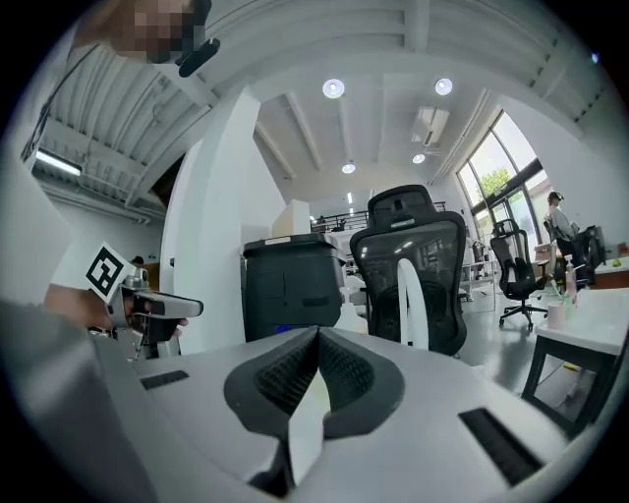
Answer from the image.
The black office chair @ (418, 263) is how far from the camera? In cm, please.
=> The camera is 58.5 cm from the black office chair @ (418, 263).
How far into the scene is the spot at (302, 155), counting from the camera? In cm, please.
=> It's about 530.1 cm away.
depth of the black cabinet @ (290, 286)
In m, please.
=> It's about 0.706 m away.
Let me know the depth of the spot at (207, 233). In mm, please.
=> About 544 mm from the camera.
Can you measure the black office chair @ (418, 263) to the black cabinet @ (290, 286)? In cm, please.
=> roughly 60.1 cm
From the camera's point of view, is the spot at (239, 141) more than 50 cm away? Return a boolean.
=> True
